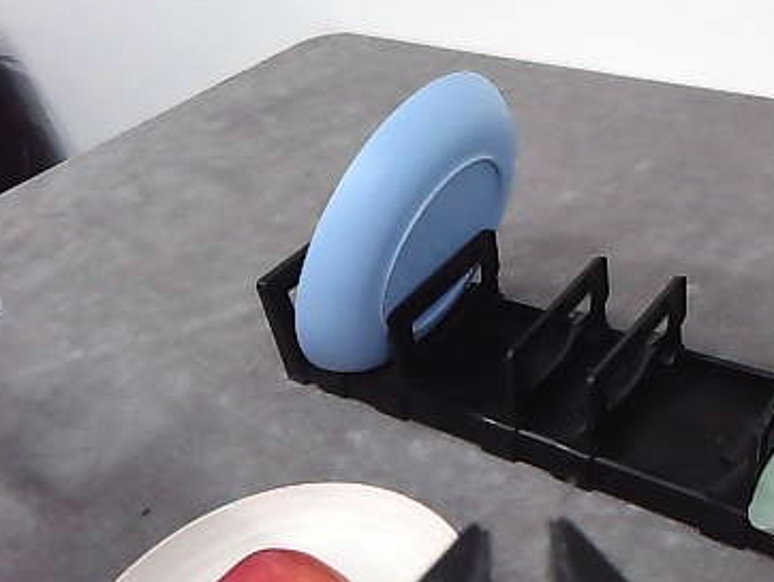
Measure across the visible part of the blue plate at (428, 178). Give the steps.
Real span ≈ 18.3 cm
Opposite edges: (299, 343), (501, 99)
Apparent span = √((501 - 299)² + (343 - 99)²) = 317 px
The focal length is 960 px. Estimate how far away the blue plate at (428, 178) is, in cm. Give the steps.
Distance from the camera = focal length × real span / apparent span = 960 × 18.3 / 317 = 55.4 cm
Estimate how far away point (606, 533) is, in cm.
50.8
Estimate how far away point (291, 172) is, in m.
0.89
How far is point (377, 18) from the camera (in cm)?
112.8
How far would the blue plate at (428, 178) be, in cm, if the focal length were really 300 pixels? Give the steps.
Distance from the camera = focal length × real span / apparent span = 300 × 18.3 / 317 = 17.3 cm
